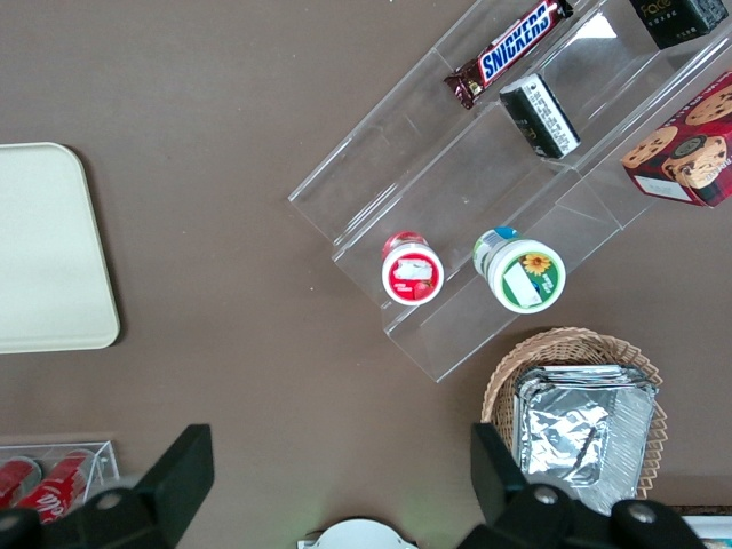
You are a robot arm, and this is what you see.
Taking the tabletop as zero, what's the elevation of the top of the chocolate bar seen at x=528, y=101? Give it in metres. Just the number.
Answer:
0.144
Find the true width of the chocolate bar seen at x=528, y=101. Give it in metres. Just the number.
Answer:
0.038
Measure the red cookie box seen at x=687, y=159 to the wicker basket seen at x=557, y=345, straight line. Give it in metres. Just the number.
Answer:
0.321
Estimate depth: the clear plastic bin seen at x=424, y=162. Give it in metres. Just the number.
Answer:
0.527
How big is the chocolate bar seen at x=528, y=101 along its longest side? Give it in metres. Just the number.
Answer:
0.077
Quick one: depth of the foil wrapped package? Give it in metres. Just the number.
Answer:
0.569
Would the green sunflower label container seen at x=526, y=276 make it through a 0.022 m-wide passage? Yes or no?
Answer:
no
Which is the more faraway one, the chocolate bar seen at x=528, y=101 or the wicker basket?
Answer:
wicker basket
